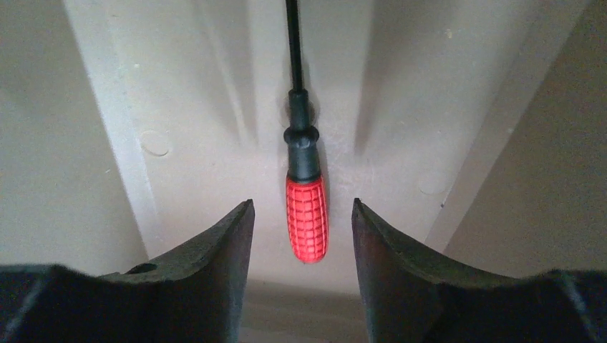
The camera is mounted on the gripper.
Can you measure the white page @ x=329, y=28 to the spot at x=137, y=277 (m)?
I don't see a white page.
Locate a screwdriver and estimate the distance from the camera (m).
x=306, y=218, 0.161 m
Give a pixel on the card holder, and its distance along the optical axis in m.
I can't tell, because I don't see any card holder.
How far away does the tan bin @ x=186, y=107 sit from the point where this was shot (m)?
Depth: 0.148 m.
